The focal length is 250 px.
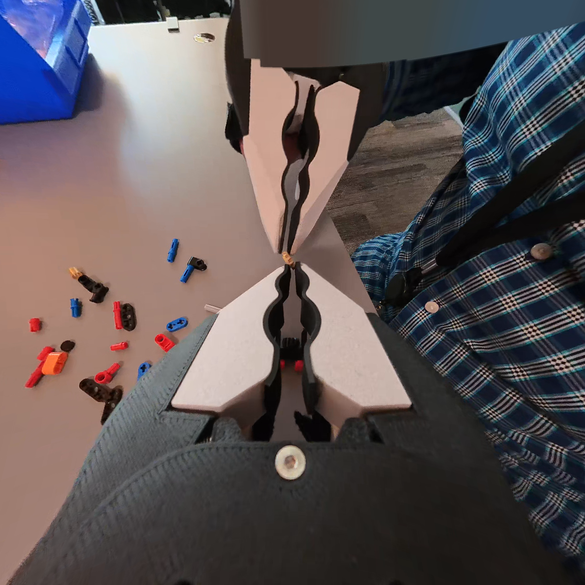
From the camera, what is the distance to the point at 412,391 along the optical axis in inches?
2.63

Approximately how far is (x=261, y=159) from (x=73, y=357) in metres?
0.198

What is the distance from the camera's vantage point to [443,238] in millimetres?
208

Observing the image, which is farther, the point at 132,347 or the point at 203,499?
the point at 132,347

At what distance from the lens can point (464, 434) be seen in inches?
2.26

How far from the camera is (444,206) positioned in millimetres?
224

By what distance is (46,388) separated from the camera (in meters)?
0.175

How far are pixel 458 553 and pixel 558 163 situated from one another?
175 millimetres

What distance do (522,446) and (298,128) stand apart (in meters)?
0.278

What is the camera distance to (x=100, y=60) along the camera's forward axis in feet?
1.222

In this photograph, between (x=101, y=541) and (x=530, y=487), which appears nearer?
(x=101, y=541)

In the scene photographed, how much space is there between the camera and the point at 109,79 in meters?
0.351

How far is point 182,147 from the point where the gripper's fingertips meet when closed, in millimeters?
249

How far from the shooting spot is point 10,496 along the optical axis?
5.83 inches

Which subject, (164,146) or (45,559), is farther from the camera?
(164,146)

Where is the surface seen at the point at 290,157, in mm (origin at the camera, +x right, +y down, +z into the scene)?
(-2, -108, 195)

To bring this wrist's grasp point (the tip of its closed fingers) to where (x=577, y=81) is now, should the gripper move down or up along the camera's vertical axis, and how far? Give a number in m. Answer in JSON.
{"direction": "up", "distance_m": 0.088}

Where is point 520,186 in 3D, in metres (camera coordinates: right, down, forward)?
(0.130, -0.061, 0.140)

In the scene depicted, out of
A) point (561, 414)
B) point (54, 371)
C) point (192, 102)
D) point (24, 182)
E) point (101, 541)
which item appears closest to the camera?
point (101, 541)

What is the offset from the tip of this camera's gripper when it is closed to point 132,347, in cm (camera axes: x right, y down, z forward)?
(-12.4, 5.8, 3.8)

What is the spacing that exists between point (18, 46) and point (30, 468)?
0.374m

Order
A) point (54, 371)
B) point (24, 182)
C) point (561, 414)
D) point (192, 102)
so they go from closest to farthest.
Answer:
1. point (561, 414)
2. point (54, 371)
3. point (24, 182)
4. point (192, 102)

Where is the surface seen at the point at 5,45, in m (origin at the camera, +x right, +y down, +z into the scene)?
(-0.276, -0.238, 0.236)

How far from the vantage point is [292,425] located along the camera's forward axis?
0.559 ft

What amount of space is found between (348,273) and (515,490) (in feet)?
0.737

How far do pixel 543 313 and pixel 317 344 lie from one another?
0.499 feet

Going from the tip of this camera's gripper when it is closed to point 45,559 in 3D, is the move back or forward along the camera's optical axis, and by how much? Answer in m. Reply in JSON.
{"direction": "back", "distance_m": 0.111}
